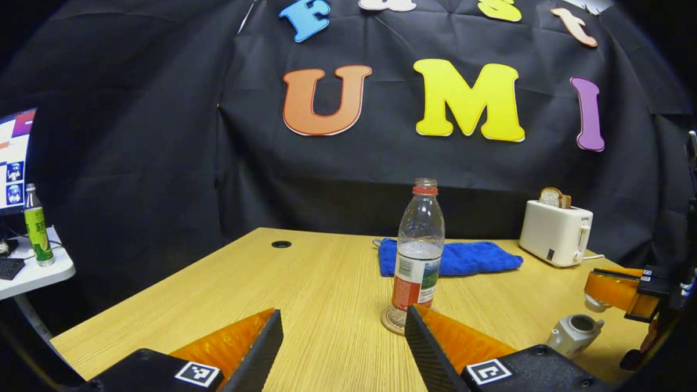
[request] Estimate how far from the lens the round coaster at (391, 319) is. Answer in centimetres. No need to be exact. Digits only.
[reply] 29
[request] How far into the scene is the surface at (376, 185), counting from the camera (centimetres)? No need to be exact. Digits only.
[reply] 69
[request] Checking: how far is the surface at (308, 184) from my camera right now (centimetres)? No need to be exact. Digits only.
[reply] 73
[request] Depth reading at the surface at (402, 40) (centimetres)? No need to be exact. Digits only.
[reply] 65
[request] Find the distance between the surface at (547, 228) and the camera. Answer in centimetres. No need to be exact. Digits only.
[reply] 45
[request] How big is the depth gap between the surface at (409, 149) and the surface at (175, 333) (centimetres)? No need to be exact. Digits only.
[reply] 45
